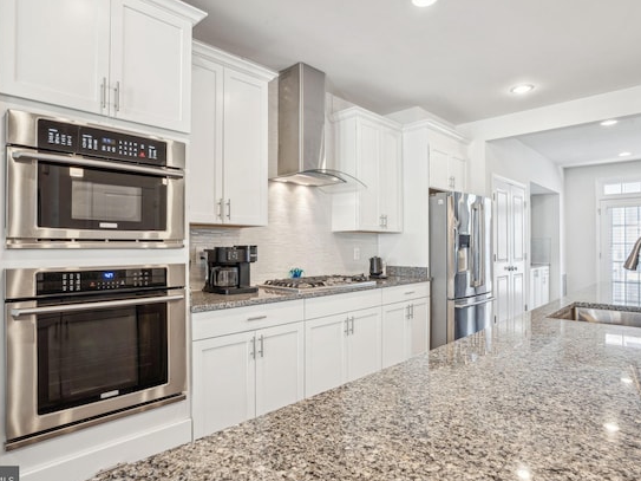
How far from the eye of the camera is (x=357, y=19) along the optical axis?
8.53ft

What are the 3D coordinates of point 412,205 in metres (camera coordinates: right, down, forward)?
(0.90, -0.35, 4.06)

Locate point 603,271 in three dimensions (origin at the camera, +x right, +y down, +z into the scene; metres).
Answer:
(4.89, 0.53, 7.22)

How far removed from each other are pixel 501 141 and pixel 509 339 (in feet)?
13.0

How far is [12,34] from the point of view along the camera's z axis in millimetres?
1578

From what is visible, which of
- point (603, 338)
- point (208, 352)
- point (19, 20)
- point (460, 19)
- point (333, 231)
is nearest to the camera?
point (603, 338)

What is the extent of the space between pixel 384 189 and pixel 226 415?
247 cm

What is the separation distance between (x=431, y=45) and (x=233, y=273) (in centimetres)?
210

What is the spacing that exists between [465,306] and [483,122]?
2.13 metres

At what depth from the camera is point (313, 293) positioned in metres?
2.72

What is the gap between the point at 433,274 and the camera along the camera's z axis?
3940mm

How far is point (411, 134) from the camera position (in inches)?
161

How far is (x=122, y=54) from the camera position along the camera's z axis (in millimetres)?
1886

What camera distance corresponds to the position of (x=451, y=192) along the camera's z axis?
4.06 meters

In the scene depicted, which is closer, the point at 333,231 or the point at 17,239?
the point at 17,239

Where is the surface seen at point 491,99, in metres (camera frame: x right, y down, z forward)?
(1.66, -1.36, 4.04)

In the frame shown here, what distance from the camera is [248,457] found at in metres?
0.61

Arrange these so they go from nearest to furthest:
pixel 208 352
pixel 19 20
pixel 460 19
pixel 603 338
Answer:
1. pixel 603 338
2. pixel 19 20
3. pixel 208 352
4. pixel 460 19

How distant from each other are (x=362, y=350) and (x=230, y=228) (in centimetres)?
134

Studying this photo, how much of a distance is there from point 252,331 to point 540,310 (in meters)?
1.49

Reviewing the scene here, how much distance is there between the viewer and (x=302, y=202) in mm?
3584

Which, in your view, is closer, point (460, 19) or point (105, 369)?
point (105, 369)

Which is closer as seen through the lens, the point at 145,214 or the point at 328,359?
the point at 145,214
